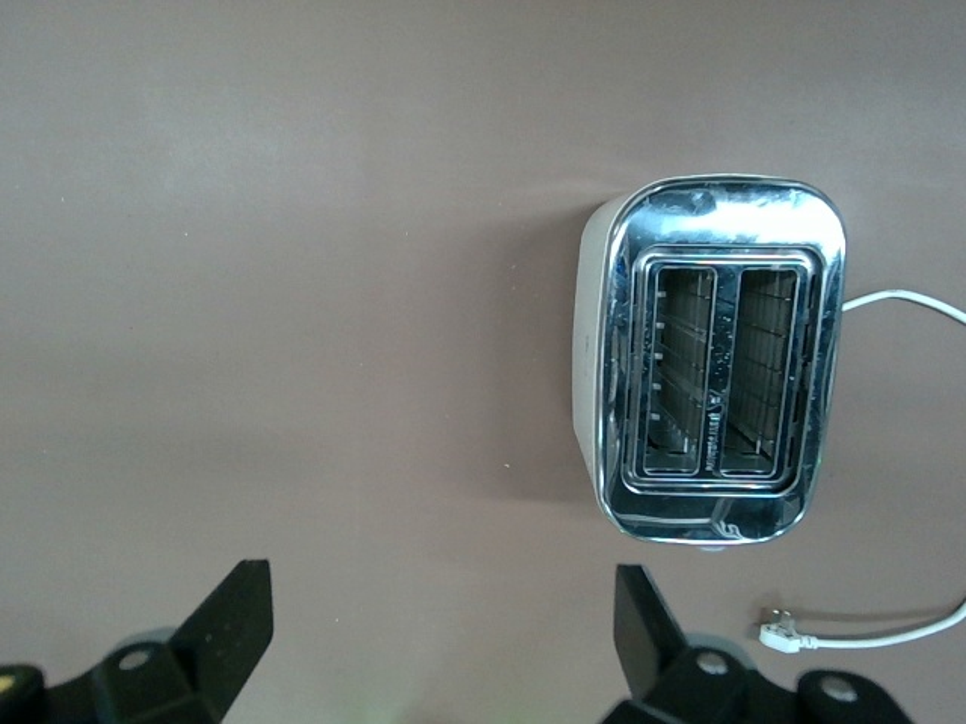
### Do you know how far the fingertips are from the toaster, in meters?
Approximately 0.273 meters.

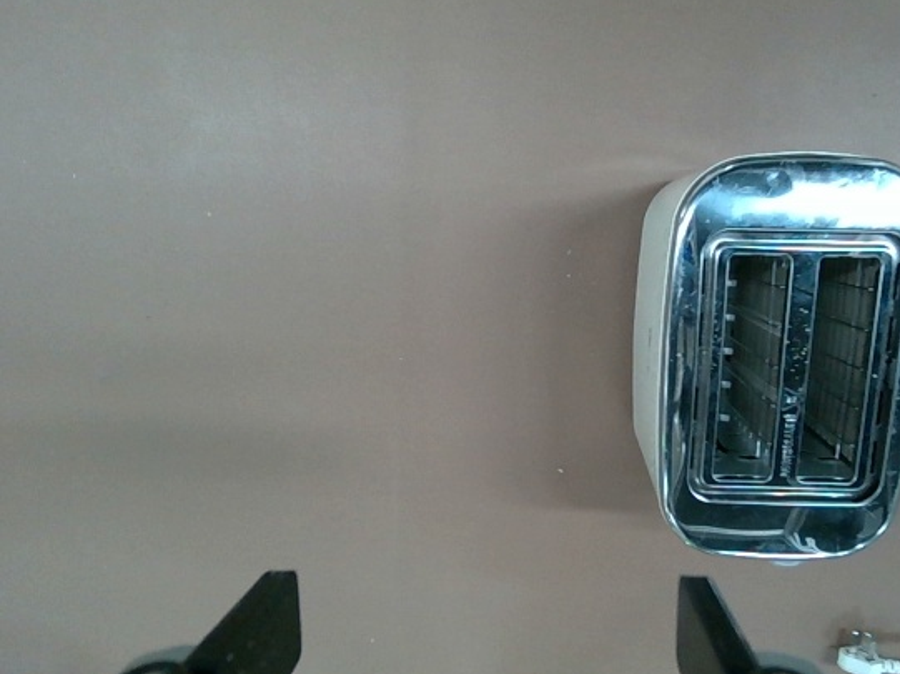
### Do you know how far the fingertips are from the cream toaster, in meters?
Approximately 0.272 meters.

